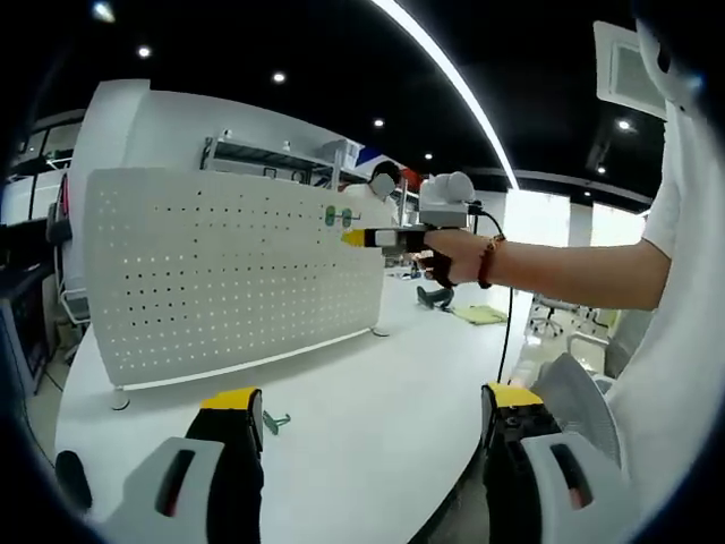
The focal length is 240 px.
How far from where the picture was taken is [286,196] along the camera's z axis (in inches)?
16.76

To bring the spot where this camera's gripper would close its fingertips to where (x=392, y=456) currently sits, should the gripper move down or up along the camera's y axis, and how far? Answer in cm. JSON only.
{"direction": "down", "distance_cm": 20.1}

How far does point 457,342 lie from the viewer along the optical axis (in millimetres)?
676

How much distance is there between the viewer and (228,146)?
1.788 meters

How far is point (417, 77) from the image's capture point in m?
2.070

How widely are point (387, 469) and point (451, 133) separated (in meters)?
4.497

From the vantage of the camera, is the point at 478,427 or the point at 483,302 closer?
the point at 478,427

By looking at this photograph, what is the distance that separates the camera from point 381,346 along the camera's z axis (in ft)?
2.036

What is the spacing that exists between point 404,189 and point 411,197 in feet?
2.221

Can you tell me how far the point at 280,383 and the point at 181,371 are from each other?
199 mm

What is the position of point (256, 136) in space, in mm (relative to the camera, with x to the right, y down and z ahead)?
(-1404, -1763, 2393)

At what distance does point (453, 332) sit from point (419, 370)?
300mm

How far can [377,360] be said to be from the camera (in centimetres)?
54.2

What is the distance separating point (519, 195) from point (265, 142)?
551.0 cm

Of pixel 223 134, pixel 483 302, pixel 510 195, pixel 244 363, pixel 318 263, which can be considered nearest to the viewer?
pixel 244 363

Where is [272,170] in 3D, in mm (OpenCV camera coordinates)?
(-1239, -1375, 2701)

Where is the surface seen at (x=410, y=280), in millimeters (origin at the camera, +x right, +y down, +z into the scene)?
(281, 22, 1585)

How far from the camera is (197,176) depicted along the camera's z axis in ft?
0.947

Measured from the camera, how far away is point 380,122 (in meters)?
3.370

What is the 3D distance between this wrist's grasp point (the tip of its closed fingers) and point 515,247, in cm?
22.1

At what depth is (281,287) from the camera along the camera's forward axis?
18.22 inches

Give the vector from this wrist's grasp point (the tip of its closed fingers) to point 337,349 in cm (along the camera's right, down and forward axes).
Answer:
(-7.5, 12.9, 44.9)

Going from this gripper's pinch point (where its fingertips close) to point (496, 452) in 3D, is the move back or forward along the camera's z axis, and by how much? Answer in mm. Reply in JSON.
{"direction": "back", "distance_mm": 66}

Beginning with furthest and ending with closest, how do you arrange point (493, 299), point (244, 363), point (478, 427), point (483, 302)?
point (493, 299), point (483, 302), point (244, 363), point (478, 427)

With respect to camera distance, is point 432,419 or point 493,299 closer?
point 432,419

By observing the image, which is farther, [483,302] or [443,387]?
[483,302]

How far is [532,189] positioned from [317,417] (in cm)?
640.7
